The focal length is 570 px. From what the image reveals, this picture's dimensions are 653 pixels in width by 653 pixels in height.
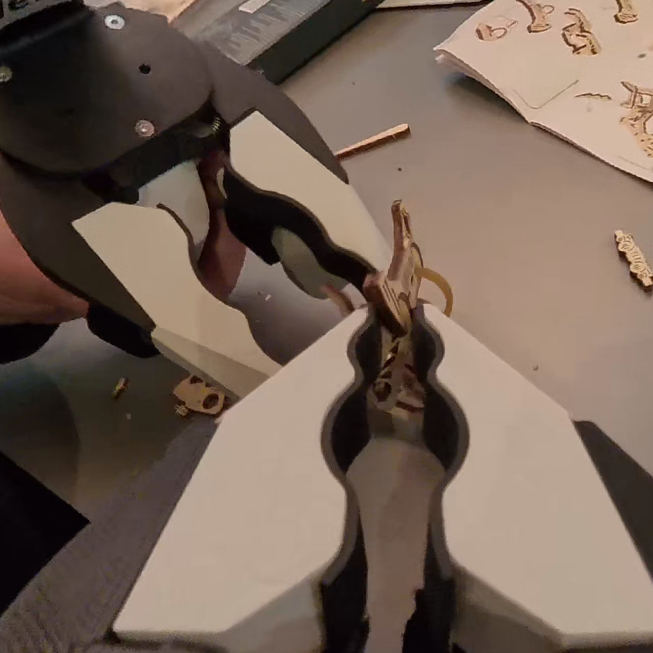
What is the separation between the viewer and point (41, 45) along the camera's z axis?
200 millimetres

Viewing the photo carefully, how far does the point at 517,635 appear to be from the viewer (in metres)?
0.061

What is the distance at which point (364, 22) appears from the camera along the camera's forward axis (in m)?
0.446

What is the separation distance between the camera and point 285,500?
8.0 centimetres

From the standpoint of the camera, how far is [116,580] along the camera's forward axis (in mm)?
70

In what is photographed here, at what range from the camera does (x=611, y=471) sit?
0.079 m

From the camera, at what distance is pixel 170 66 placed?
204mm
